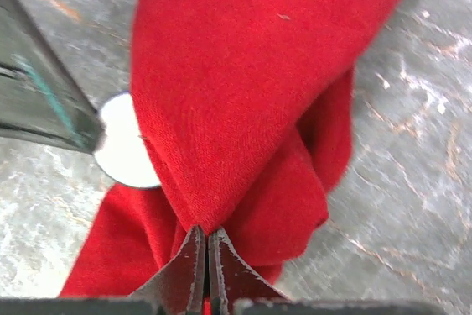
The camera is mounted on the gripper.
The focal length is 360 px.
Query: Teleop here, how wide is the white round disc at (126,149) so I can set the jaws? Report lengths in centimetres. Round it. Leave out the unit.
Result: 2
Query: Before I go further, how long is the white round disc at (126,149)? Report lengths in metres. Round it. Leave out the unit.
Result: 0.04
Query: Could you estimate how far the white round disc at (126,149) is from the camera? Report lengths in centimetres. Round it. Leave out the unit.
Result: 15
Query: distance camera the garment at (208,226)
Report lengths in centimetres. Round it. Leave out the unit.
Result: 13
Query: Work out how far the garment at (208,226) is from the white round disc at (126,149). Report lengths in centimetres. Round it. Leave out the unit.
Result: 5
